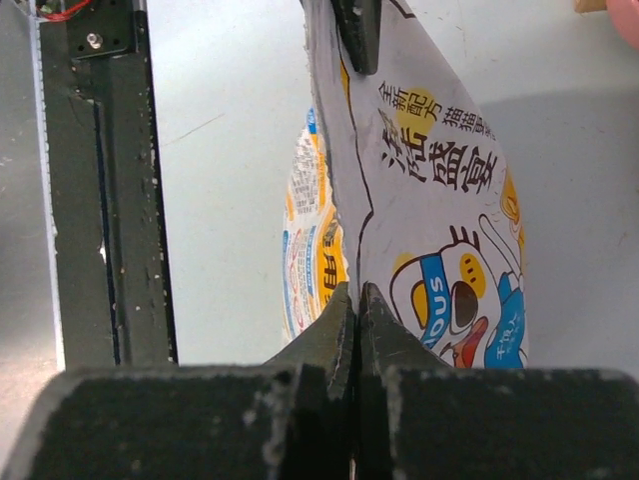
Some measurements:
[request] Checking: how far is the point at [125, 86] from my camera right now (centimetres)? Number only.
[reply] 45.8
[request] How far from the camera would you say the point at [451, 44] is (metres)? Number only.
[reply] 0.384
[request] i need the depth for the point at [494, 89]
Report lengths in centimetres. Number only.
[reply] 37.5
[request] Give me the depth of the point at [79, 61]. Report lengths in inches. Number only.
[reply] 18.4
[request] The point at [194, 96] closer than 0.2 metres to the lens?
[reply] no
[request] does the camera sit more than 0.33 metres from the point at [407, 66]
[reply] no
